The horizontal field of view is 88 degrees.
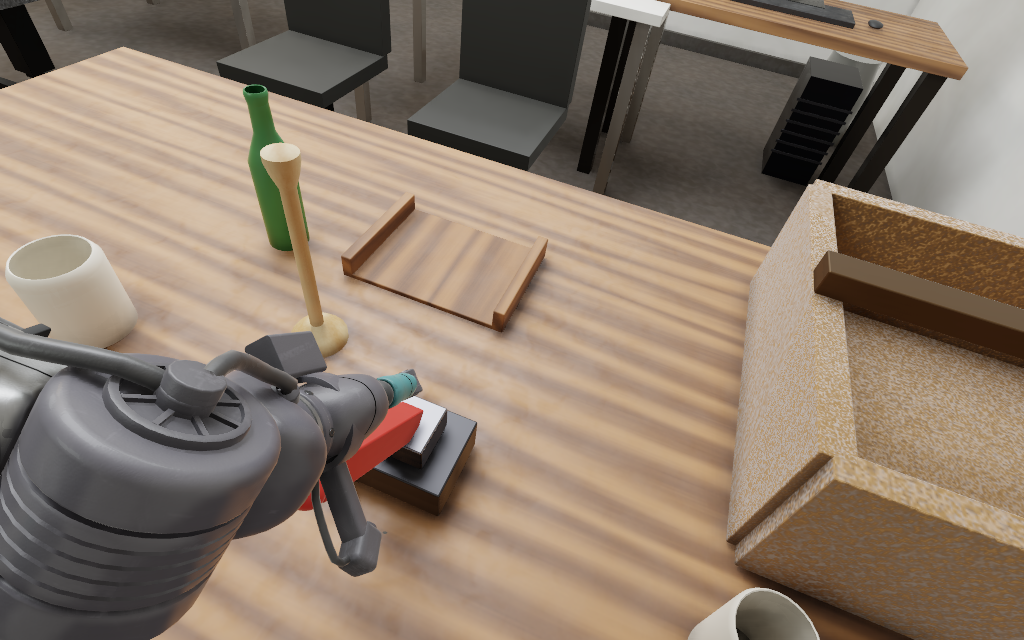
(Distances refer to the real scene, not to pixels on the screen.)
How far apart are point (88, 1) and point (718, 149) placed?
3.75 metres

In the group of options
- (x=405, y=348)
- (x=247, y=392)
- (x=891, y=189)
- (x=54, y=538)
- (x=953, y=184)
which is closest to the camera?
(x=54, y=538)

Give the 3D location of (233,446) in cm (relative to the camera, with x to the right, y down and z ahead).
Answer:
(-7.7, 3.5, 14.6)

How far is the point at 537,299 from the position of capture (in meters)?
0.75

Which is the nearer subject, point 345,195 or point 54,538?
point 54,538

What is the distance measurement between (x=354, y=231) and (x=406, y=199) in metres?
0.09

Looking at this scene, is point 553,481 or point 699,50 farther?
point 699,50

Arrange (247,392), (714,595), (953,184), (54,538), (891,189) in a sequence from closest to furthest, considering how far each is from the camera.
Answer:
(54,538)
(247,392)
(714,595)
(953,184)
(891,189)

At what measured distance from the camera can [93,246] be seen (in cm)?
57.4

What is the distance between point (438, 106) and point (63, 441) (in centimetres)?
173.1

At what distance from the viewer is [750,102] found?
3.27 meters

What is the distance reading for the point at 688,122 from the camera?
9.718 feet

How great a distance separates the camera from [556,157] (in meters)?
2.52

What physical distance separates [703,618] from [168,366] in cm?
50.7

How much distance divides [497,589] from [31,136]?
1037mm

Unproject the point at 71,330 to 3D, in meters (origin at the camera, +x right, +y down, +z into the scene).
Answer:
(-0.481, 0.011, 0.578)

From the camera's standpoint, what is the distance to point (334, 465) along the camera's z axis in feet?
0.76

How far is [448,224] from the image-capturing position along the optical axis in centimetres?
83.4

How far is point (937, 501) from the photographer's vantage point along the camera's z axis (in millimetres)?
390

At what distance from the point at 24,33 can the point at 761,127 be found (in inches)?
138.15

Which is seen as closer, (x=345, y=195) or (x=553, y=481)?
(x=553, y=481)

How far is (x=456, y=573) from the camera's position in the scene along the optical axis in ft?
1.60

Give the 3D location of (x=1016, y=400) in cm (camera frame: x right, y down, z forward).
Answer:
(67.3, 10.7, 70.7)
